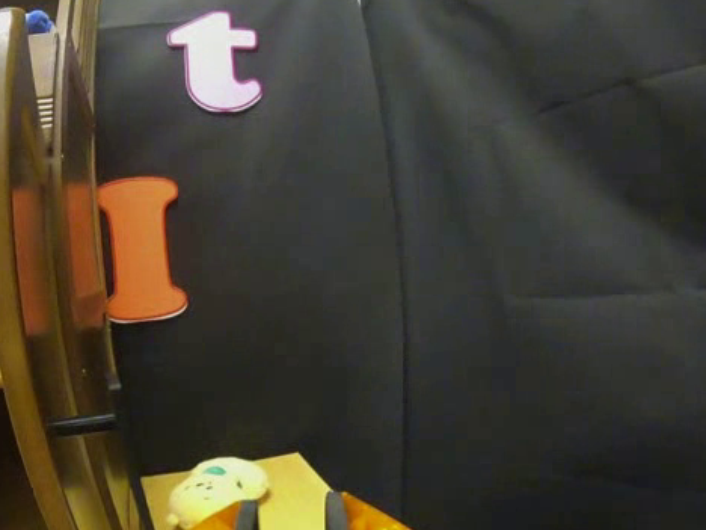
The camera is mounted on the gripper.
Range to the point at (x=462, y=95) in millimetres? Just the number.
=> 989
Say the depth of the point at (x=157, y=252). Report lengths in millimetres. Just the number.
=> 938
What depth would a depth sensor at the camera report for the point at (x=169, y=429) in millimetres? Just the number.
=> 947
If you stretched a string from the point at (x=462, y=95) straight to the point at (x=157, y=252), how long would it be in millimetres? Just the number.
=> 768
Which is farther from the spot the photo was taken from, the point at (x=397, y=391) or the point at (x=539, y=62)?
=> point at (x=397, y=391)
